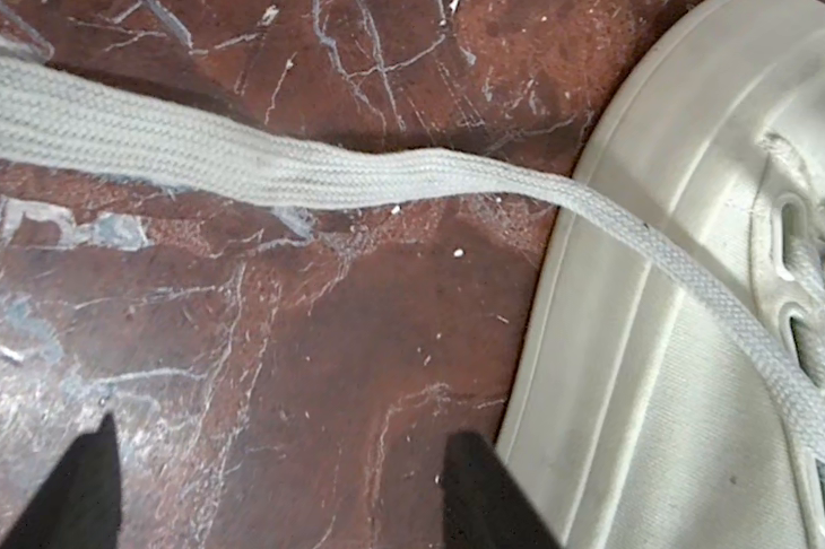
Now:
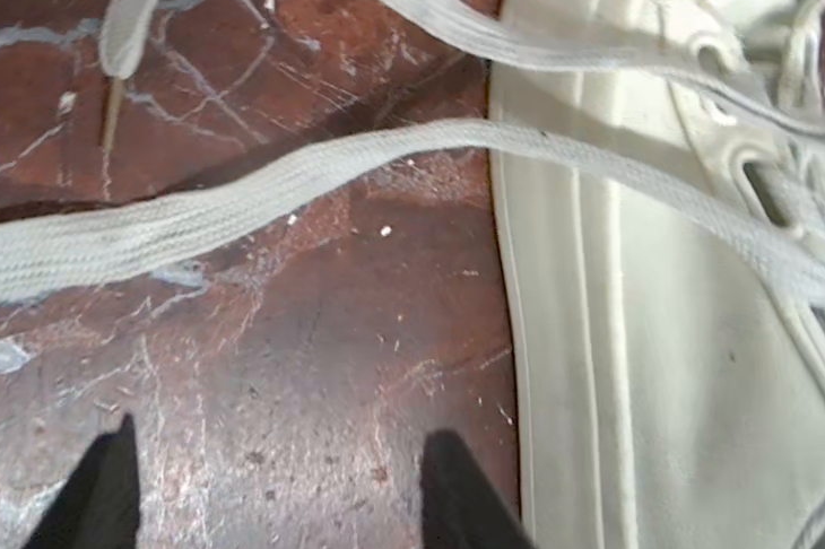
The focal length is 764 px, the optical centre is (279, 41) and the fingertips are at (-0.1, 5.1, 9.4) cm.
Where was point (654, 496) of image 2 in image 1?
out of view
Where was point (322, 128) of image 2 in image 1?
[448, 137]
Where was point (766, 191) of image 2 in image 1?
[803, 349]
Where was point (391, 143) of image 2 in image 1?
[507, 177]
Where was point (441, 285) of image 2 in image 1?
[478, 320]
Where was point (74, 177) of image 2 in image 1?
[247, 89]
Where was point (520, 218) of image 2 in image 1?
[568, 287]
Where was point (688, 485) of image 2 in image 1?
out of view
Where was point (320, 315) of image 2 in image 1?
[381, 306]
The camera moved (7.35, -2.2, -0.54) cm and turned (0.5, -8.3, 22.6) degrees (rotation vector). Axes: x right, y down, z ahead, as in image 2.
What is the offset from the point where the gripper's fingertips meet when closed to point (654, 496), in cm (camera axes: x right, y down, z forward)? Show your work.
In image 1: out of view, so can't triangulate
Estimated depth ≈ 20.2 cm
Right of the camera ≈ 9.9 cm
Down from the camera ≈ 11.3 cm
From the fingertips = (right, down, depth) - fingertips = (9.9, 11.3, 20.2) - (-0.1, 5.1, 9.4) = (10.0, 6.2, 10.8) cm
Between the fingers? no
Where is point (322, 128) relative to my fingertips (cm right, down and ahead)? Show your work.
In image 1: (448, 137)
Lens distortion: small
Without the rotation = (448, 137) rotated by (-0.5, 8.3, -22.6) degrees = (593, 50)
Parallax in x = 593 - 322 = 271 px
Pixels from centre = 593 - 279 = 314 px
Depth = (focal length * move right - pixels from centre * move ahead) / parallax = (764 * 7.35 - 314 * (-0.54)) / 271 = (5615.4 - (-169.56)) / 271 = 5784.96 / 271 = 21.3 cm
Right of the camera = (x - centre x) * depth / focal length = (322 - 279) * 21.3 / 764 = 1.2 cm
Down from the camera = (y - centre y) * depth / focal length = (128 - 41) * 21.3 / 764 = 2.4 cm
From the fingertips = (right, down, depth) - fingertips = (1.2, 2.4, 21.3) - (-0.1, 5.1, 9.4) = (1.3, -2.7, 11.9) cm
Between the fingers? no
